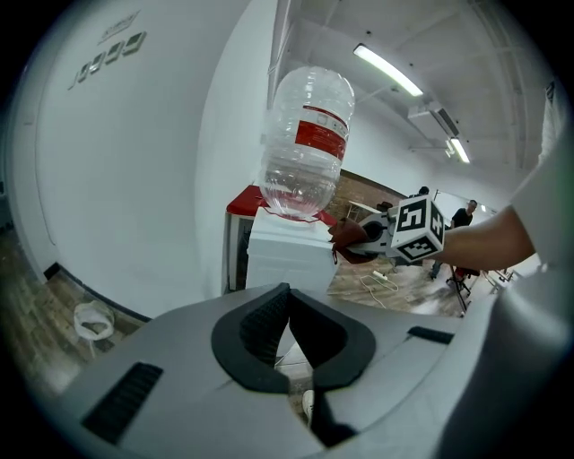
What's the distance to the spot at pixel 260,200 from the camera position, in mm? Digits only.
1077
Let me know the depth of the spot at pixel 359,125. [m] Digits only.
2.49
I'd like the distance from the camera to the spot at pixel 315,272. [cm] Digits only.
39
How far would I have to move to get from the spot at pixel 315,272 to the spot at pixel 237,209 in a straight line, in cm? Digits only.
60
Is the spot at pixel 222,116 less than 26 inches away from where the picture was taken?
Yes
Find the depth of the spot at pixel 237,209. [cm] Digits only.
78
